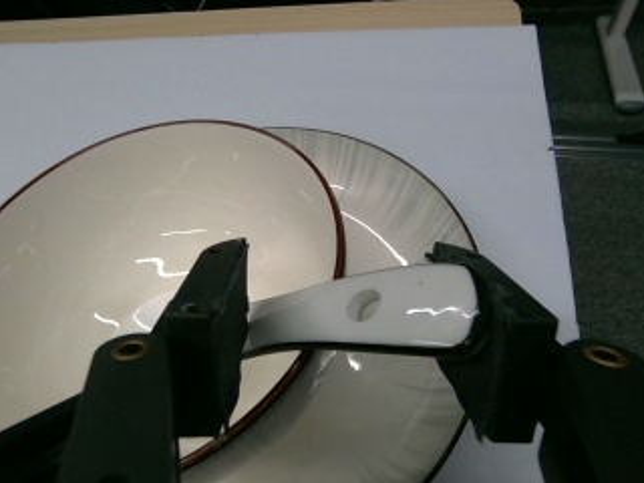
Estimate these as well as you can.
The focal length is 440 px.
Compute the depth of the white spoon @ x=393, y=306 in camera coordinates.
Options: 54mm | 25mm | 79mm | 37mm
79mm
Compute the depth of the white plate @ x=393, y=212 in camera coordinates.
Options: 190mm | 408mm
190mm
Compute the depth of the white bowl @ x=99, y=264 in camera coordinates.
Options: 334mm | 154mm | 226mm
154mm
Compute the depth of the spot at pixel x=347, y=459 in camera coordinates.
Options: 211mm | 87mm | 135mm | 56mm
135mm
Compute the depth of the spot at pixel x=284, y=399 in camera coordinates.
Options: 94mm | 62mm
94mm
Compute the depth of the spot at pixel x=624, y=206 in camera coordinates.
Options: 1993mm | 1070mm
1070mm
